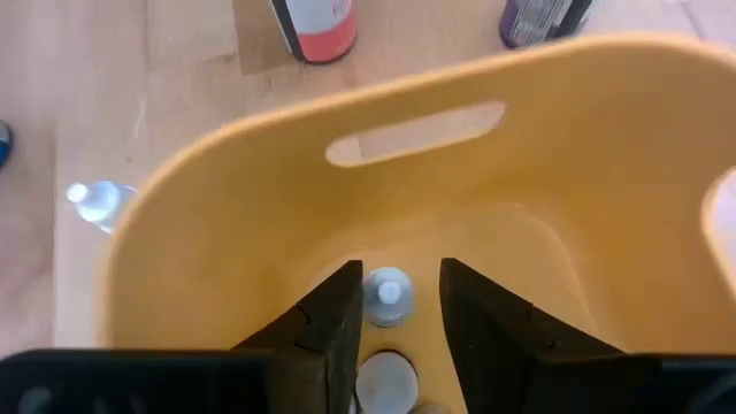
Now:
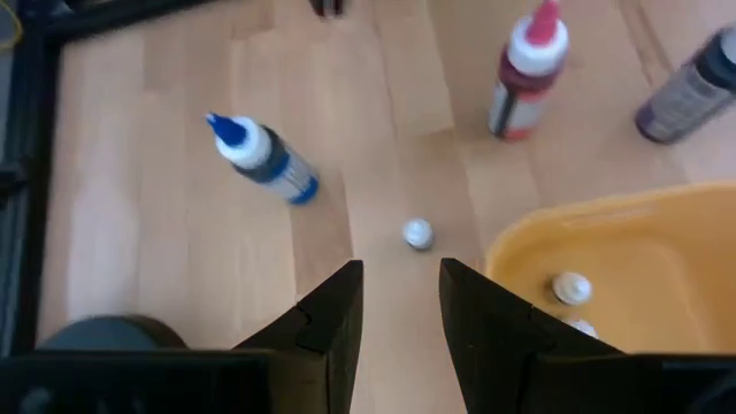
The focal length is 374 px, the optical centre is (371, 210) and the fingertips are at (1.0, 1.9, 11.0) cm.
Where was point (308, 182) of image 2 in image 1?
out of view
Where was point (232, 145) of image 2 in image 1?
out of view
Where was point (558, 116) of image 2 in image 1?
[385, 22]
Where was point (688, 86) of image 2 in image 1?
out of view
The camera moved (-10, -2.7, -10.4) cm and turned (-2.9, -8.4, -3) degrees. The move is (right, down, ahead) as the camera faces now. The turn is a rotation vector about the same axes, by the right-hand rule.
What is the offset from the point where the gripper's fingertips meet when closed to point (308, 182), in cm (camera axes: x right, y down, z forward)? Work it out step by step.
Same point in image 1: out of view, so can't triangulate
Depth ≈ 27.8 cm
Right of the camera = (x - centre x) · depth / focal length = (308 - 371) · 27.8 / 374 = -4.7 cm
Down from the camera = (y - centre y) · depth / focal length = (182 - 210) · 27.8 / 374 = -2.1 cm
From the fingertips = (right, down, depth) - fingertips = (-4.7, -2.1, 27.8) - (1.0, 1.9, 11.0) = (-5.7, -4.0, 16.8) cm
Would the fingertips close on that exact spot? no
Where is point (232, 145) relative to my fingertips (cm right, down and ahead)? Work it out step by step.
Same point in image 1: out of view, so can't triangulate
Depth ≈ 20.9 cm
Right of the camera = (x - centre x) · depth / focal length = (232 - 371) · 20.9 / 374 = -7.8 cm
Down from the camera = (y - centre y) · depth / focal length = (145 - 210) · 20.9 / 374 = -3.6 cm
From the fingertips = (right, down, depth) - fingertips = (-7.8, -3.6, 20.9) - (1.0, 1.9, 11.0) = (-8.8, -5.5, 9.9) cm
Would the fingertips close on that exact spot? no
